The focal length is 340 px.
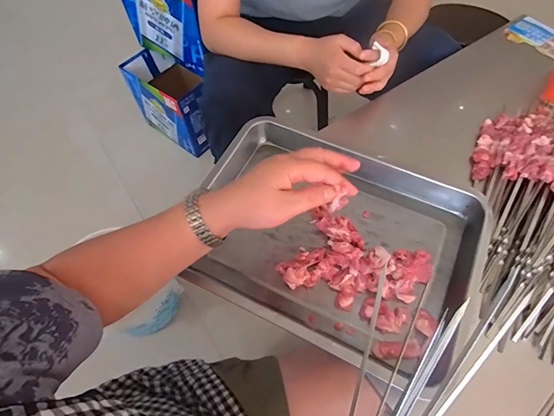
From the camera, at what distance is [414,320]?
41.5 cm

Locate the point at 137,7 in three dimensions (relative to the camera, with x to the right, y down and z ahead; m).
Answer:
(-0.421, -0.603, 1.048)

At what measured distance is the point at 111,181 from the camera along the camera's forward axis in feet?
7.87

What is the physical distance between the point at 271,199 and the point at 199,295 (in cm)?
73.4

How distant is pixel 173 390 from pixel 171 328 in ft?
1.68

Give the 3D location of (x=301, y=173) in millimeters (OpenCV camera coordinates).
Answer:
(24, -33, 329)

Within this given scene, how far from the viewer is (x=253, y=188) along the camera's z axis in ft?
1.07

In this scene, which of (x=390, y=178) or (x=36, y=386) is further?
(x=390, y=178)

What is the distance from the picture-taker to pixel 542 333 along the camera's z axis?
0.40 metres

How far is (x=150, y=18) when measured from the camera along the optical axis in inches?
40.95

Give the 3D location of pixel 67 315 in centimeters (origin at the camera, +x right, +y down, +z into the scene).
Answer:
(-16.3, 8.4, 26.9)

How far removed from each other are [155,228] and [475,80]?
0.64 metres

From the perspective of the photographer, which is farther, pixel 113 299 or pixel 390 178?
pixel 390 178

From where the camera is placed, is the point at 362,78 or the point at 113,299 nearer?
the point at 113,299

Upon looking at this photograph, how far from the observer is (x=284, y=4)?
814 mm

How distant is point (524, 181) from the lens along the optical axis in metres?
0.48

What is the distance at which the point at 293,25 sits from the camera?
0.87m

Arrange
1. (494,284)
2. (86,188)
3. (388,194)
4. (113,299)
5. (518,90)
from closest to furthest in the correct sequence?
1. (113,299)
2. (494,284)
3. (388,194)
4. (518,90)
5. (86,188)

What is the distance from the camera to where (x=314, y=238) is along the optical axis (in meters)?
0.50

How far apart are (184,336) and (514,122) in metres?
0.91

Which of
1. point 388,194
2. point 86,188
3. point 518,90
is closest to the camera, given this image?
point 388,194

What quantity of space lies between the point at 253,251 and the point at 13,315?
297 mm

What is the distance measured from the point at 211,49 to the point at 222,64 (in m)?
0.05
